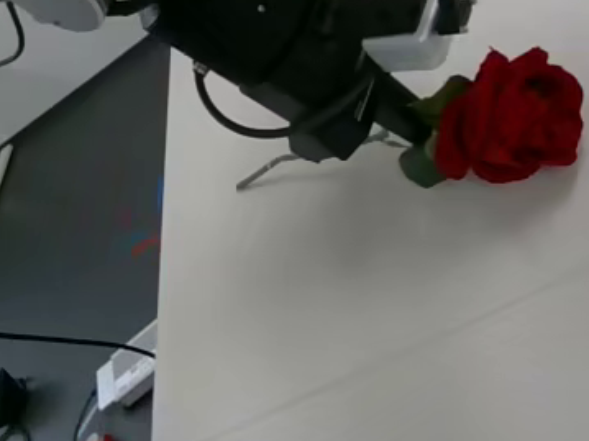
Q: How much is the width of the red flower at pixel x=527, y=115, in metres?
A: about 0.080m
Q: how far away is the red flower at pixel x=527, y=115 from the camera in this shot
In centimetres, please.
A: about 37.6cm
